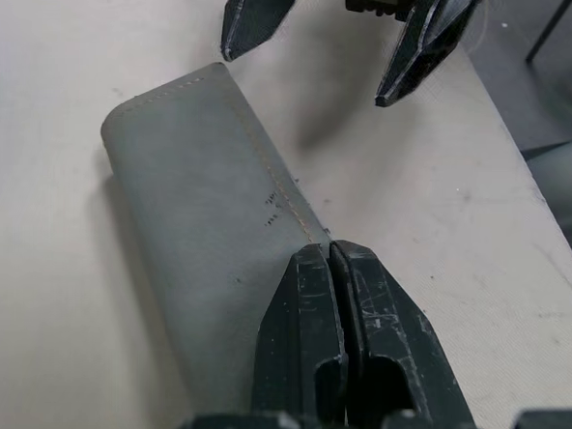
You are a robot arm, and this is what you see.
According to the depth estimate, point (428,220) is 15.1 centimeters from the camera.
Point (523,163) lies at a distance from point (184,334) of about 15.3 centimeters.
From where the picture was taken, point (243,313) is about 9.8 centimeters away.
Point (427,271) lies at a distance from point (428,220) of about 2.1 centimeters.
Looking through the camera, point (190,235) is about 11.0 centimeters away.
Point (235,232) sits 10.9 centimeters from the camera.
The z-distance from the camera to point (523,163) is 16.2 centimeters.
